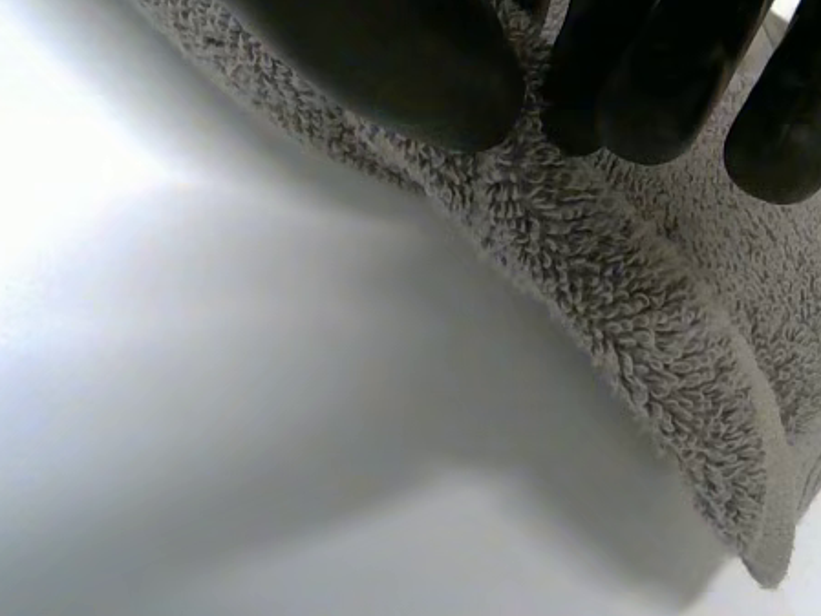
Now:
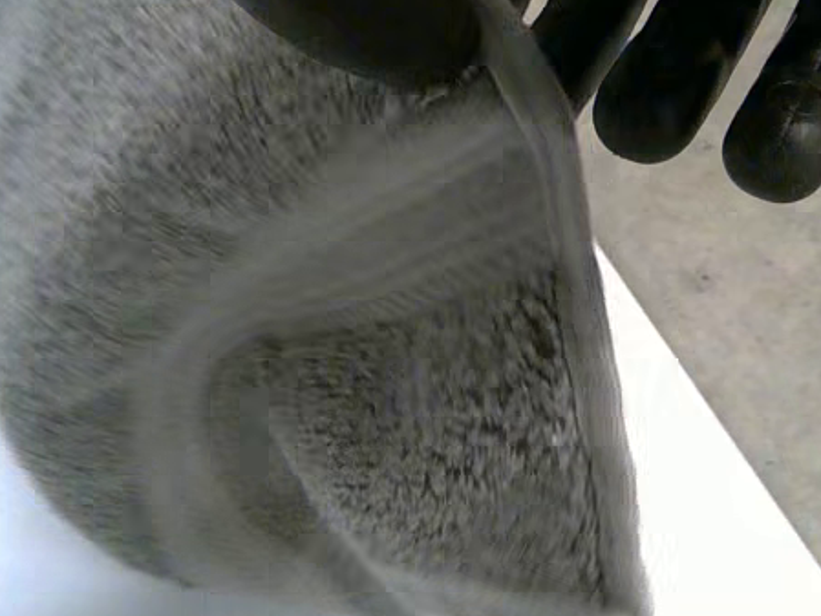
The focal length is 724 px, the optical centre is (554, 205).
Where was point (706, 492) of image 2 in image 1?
out of view
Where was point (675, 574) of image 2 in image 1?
out of view
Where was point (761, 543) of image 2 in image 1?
out of view
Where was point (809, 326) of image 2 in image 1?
out of view
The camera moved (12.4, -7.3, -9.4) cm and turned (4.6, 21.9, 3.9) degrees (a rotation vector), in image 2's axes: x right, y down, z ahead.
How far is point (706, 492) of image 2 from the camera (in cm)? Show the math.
In image 1: out of view, so can't triangulate
Depth by eye: about 63.7 cm
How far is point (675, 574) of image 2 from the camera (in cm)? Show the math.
In image 1: out of view, so can't triangulate
Depth by eye: about 53.2 cm
